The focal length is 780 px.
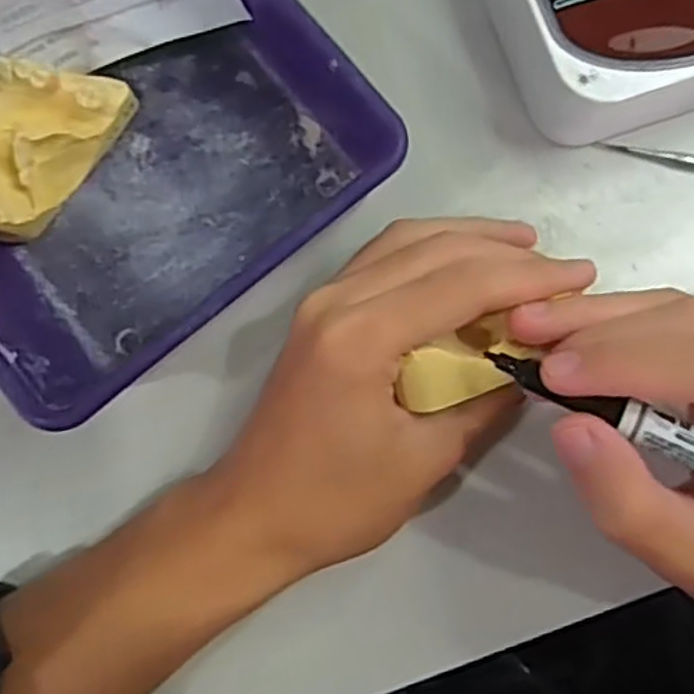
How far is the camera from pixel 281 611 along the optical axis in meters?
0.324

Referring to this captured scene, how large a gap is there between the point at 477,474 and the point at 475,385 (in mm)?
67

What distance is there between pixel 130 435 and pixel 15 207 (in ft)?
0.329

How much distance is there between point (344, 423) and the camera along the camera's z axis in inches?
9.85

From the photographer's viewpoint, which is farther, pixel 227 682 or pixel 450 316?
pixel 227 682

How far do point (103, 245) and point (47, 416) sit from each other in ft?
0.300

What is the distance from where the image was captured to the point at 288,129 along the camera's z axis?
0.325 m

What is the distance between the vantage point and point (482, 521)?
0.315m

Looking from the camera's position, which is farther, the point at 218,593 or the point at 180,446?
the point at 180,446

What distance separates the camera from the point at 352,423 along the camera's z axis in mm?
251

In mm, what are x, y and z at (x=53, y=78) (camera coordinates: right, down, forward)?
(-116, -107, 305)

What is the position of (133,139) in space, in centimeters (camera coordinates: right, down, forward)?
(-9.0, -8.9, 32.9)

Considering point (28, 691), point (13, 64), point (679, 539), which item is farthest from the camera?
point (13, 64)

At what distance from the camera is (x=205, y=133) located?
327 mm

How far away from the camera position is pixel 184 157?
0.327 m

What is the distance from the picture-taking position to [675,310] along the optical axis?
0.756ft

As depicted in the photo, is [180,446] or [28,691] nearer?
[28,691]

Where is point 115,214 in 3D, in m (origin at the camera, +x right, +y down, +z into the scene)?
(-0.095, -0.057, 0.327)

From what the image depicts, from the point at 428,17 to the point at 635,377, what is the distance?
0.645 feet

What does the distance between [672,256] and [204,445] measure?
0.673 ft

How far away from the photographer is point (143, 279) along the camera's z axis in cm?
32.4

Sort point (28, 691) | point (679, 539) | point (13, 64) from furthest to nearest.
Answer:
point (13, 64)
point (28, 691)
point (679, 539)

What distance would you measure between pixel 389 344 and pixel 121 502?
0.473 ft
